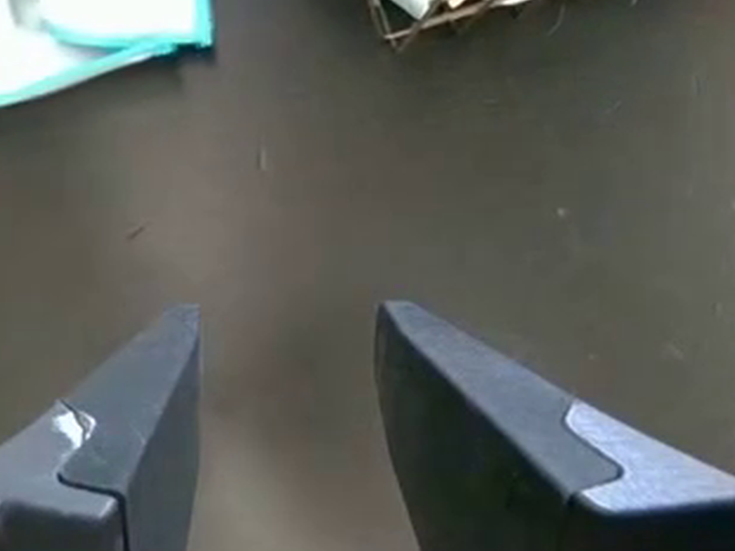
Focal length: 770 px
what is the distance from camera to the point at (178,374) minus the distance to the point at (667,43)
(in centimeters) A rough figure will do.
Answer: -24 centimeters
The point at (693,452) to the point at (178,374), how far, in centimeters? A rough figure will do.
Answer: 27 centimeters
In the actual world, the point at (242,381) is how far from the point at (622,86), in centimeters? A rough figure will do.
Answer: 19 centimeters
